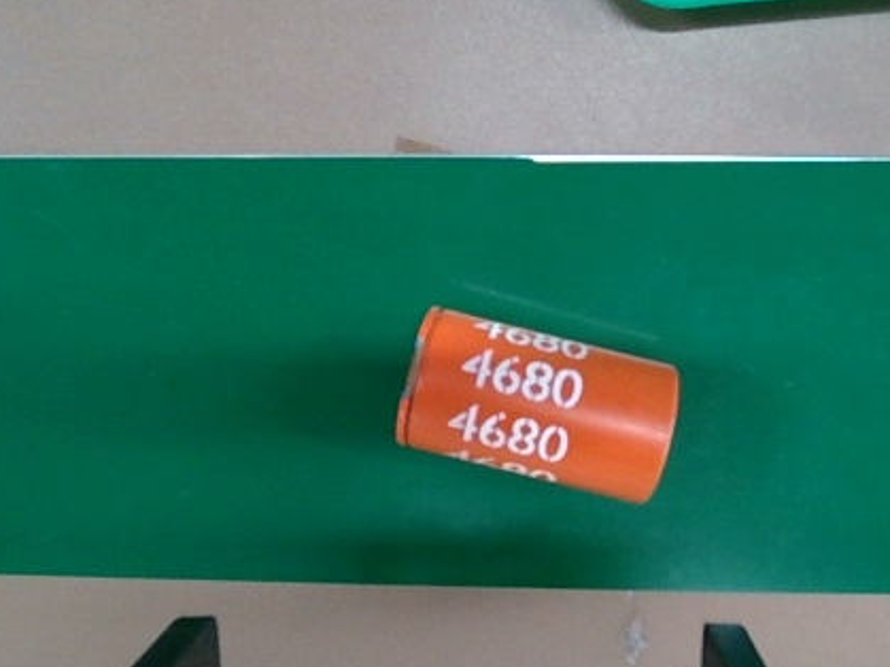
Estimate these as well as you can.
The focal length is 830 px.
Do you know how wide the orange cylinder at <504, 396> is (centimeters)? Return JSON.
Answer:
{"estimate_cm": 3.9}
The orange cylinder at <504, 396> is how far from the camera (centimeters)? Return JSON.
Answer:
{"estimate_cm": 21.6}
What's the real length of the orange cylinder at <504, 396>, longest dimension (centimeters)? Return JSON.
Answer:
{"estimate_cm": 7.0}
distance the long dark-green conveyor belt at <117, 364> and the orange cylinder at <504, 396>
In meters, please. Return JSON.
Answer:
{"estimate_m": 0.150}
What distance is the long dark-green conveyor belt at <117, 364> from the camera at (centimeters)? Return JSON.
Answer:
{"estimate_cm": 28.2}
